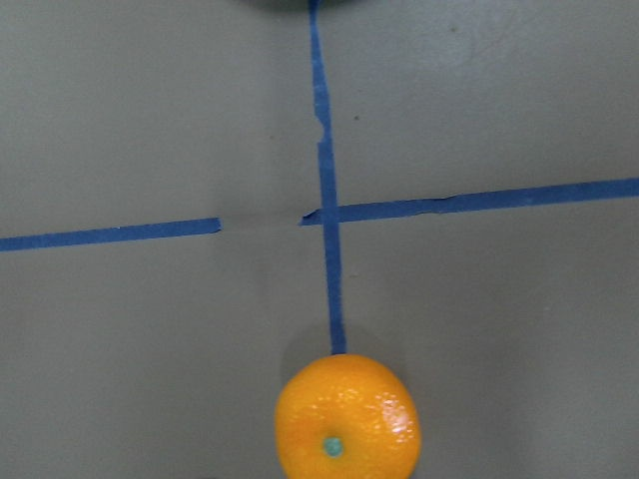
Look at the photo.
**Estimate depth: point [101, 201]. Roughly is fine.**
Estimated at 12in.

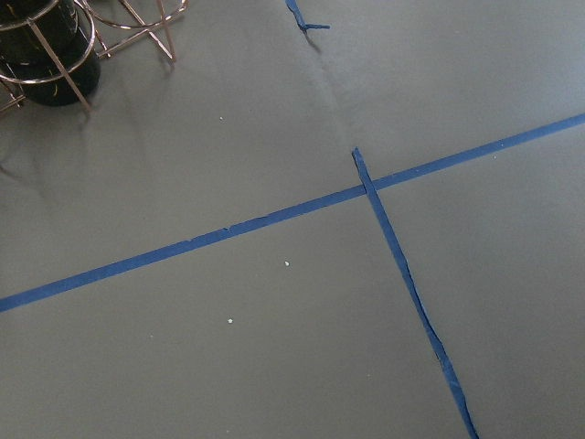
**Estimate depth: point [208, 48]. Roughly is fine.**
Estimated at 16in.

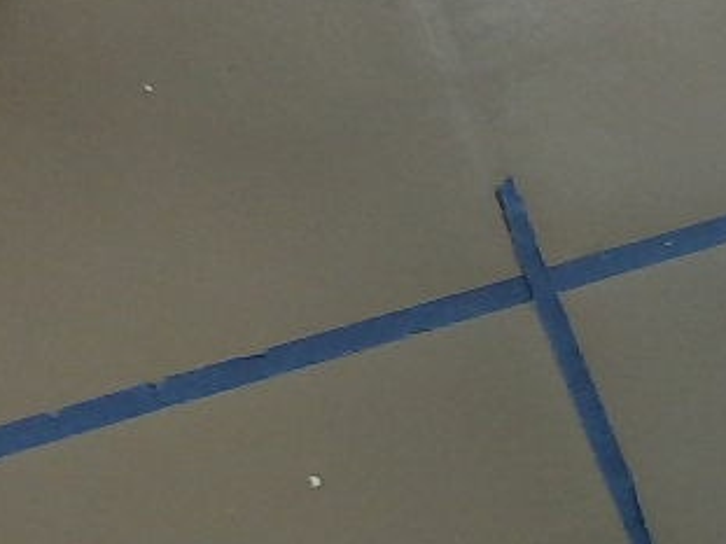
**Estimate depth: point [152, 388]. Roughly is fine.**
Estimated at 14in.

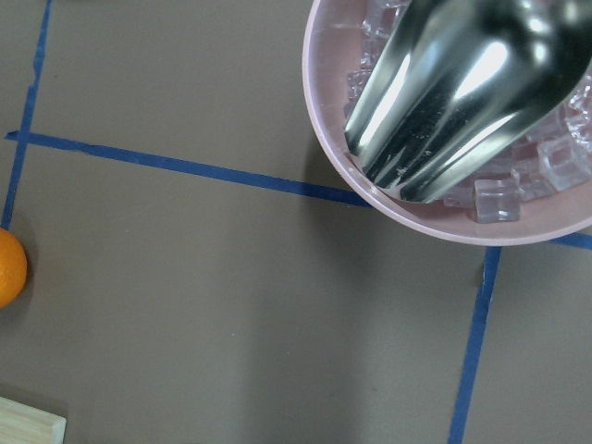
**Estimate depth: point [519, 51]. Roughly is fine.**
Estimated at 9in.

